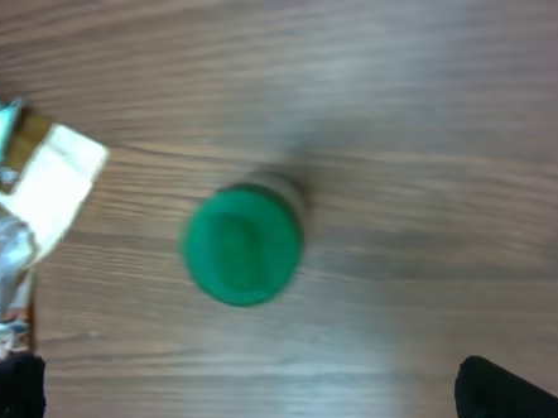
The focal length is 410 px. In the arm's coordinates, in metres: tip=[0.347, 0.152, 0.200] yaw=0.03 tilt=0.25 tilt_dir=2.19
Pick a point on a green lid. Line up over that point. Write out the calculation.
Green lid: pixel (243, 235)
Where the gripper would land: (294, 241)
Offset right in the image ~ -0.027 m
Offset up in the image ~ 0.002 m
Image right, in the arm's axes = (cos(yaw), sin(yaw)) = (cos(0.03), sin(0.03)) = (1.000, 0.030)
Image up, in the arm's axes = (-sin(yaw), cos(yaw)) = (-0.030, 1.000)
Move = offset right * image right + offset up * image up = -0.027 * (1.000, 0.030) + 0.002 * (-0.030, 1.000) = (-0.027, 0.001) m
New position = tip + move = (0.347, 0.152) + (-0.027, 0.001) = (0.320, 0.153) m
Distance to move = sqrt((-0.027)**2 + 0.001**2) = 0.027 m
Lined up to begin with (within 0.02 m)? 0.027 >= 0.02, so no
